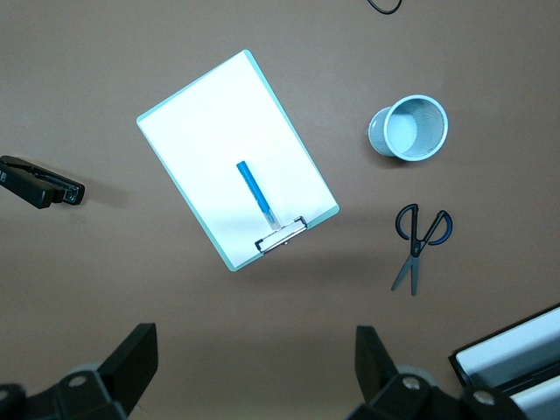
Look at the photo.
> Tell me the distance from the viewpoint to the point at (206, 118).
56.3 cm
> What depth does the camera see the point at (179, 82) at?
55.6 cm
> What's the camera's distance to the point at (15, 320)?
62.5 cm
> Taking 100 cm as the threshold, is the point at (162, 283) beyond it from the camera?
No
